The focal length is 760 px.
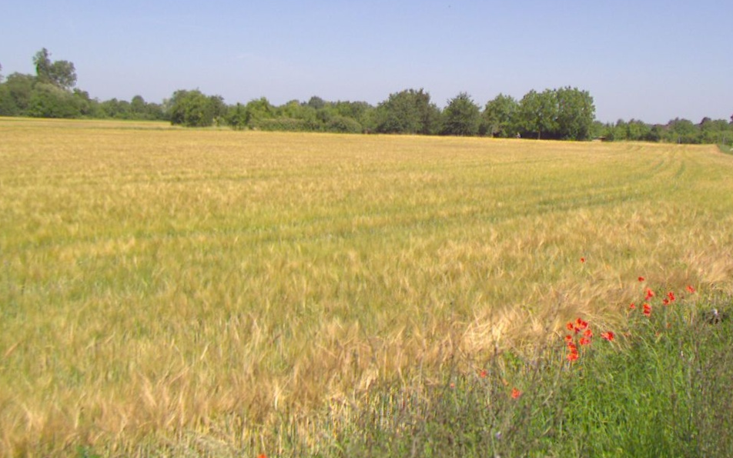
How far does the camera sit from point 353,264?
30.6 feet

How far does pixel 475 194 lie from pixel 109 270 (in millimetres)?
12350

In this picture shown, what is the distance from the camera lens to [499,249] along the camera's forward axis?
10552 mm

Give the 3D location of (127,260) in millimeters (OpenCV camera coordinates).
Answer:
(-3195, 391, 10375)

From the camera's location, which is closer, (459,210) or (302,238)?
(302,238)

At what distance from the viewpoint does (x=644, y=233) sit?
13.1m

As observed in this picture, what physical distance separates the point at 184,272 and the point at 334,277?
1.71m

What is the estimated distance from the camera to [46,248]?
11006mm

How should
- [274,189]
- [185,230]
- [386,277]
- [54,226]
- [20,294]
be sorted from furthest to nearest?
1. [274,189]
2. [185,230]
3. [54,226]
4. [386,277]
5. [20,294]

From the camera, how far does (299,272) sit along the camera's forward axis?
9.02 m

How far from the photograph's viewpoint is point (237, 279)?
8.39 m

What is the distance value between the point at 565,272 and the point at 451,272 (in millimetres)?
1364

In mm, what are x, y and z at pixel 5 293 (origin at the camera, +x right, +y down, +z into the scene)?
(-3420, 581, 7392)

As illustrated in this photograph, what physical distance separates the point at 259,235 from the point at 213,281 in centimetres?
423

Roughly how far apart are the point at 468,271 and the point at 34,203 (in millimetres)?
9323

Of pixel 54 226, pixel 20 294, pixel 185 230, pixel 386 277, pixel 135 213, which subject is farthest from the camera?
pixel 135 213

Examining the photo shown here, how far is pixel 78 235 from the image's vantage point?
12.0 meters

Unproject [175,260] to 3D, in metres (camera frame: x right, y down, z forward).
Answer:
(-2.36, 0.36, 9.57)

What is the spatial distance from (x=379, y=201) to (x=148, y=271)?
29.3 feet

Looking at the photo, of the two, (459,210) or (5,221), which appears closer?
(5,221)

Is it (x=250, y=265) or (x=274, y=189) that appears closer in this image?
(x=250, y=265)

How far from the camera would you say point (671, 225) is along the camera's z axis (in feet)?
46.7

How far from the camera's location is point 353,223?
1435 cm
